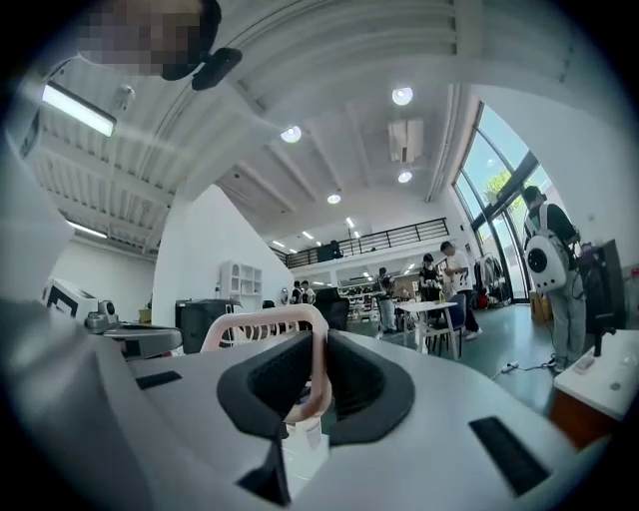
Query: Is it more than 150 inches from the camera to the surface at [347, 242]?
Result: yes
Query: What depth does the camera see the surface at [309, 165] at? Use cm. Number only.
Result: 529.8
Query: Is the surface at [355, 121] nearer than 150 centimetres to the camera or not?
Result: no
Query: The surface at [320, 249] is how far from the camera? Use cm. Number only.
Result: 691.8
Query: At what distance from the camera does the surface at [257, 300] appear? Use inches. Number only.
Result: 127.1
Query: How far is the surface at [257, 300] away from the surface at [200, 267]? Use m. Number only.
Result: 1.486
